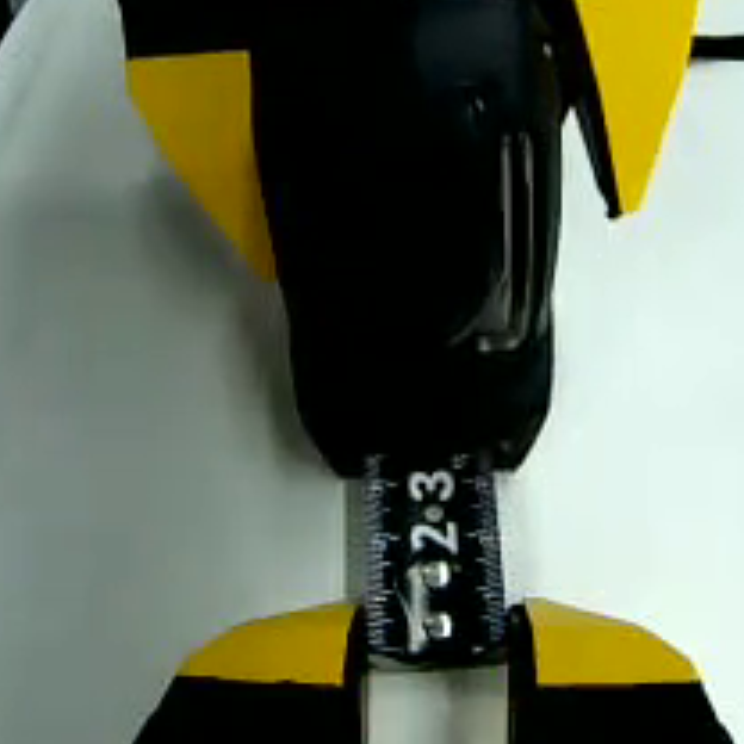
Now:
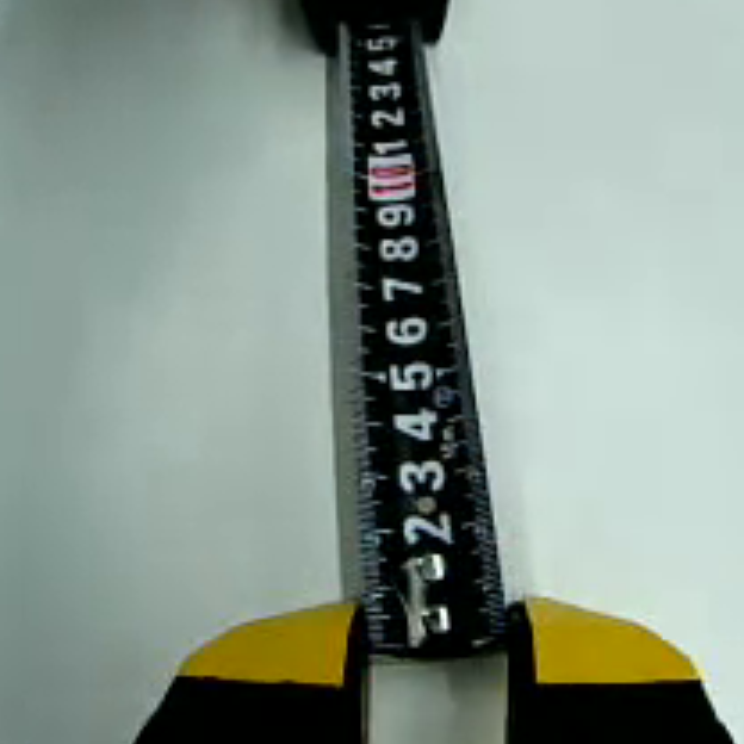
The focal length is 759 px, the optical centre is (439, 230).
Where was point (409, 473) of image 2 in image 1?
moved
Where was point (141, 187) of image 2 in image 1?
[54, 686]
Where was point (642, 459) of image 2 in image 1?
out of view
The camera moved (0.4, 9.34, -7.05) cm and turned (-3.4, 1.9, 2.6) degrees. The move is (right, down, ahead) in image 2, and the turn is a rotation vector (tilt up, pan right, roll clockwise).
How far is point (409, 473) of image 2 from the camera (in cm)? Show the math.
Same point in image 1: it moved, so can't triangulate
Depth by eye ≈ 13.2 cm
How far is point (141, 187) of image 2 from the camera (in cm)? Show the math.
Same point in image 1: (54, 686)
Lens distortion: too large to triangulate
Depth by eye ≈ 18.4 cm
